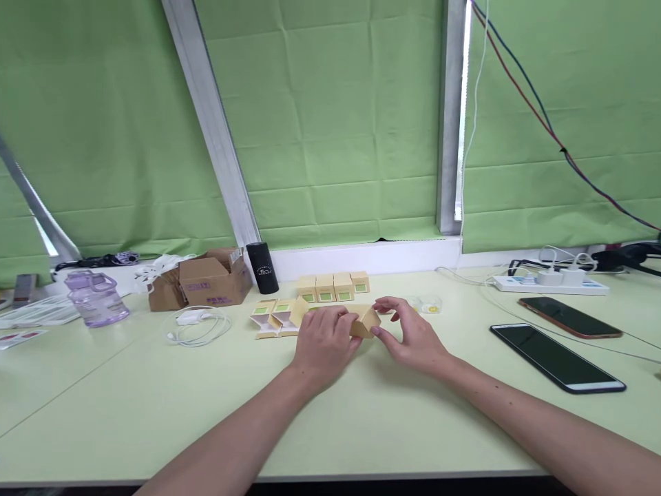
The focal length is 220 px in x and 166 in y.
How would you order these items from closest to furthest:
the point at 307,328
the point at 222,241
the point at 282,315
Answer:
the point at 307,328, the point at 282,315, the point at 222,241

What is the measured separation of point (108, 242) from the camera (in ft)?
3.070

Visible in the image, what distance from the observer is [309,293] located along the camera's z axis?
0.639m

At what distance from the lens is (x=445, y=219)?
839 millimetres

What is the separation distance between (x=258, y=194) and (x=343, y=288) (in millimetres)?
545

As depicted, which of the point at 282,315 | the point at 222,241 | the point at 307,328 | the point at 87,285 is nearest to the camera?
the point at 307,328

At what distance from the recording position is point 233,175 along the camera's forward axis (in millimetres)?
760

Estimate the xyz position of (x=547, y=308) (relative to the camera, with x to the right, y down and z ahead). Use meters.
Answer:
(0.622, 0.229, 0.640)

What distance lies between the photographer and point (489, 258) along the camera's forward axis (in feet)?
2.627

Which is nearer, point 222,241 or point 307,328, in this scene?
point 307,328

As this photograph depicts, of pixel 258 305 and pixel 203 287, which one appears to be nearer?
pixel 258 305

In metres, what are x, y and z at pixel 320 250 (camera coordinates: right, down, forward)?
(-0.040, 0.012, 0.840)

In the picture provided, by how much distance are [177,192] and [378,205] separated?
2.478 feet

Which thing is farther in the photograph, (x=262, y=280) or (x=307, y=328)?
(x=262, y=280)

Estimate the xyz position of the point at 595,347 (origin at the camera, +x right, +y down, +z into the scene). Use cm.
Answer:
(47.4, 23.5, 40.1)

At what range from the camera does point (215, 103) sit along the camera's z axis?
67.5cm

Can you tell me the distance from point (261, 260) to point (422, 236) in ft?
2.006

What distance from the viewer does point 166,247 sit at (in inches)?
36.30

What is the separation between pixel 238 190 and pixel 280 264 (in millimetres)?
381

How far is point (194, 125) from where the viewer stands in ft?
2.295

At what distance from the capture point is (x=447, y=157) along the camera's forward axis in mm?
737

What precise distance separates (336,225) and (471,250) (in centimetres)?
49.2

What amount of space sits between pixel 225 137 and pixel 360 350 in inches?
35.13
